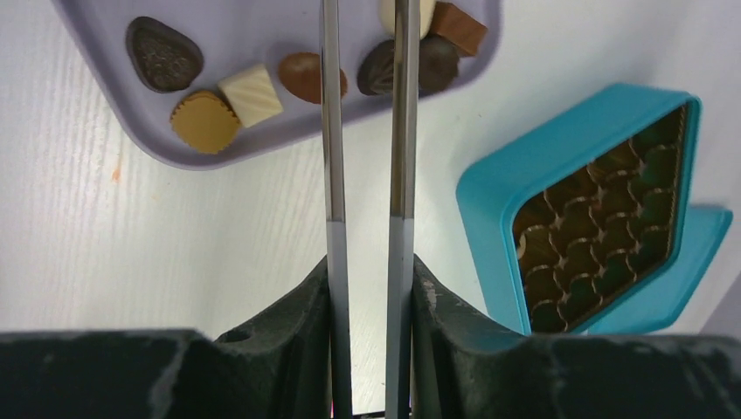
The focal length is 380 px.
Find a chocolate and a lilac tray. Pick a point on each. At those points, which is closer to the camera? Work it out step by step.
Chocolate: pixel (165, 56), depth ~ 16.7 cm
Lilac tray: pixel (248, 32), depth ~ 18.9 cm
Comparison: 16.7 < 18.9
Answer: chocolate
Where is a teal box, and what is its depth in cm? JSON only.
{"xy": [628, 134], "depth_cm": 25.4}
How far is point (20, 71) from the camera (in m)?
0.16
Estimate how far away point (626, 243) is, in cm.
33.3
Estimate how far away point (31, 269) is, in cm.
19.6
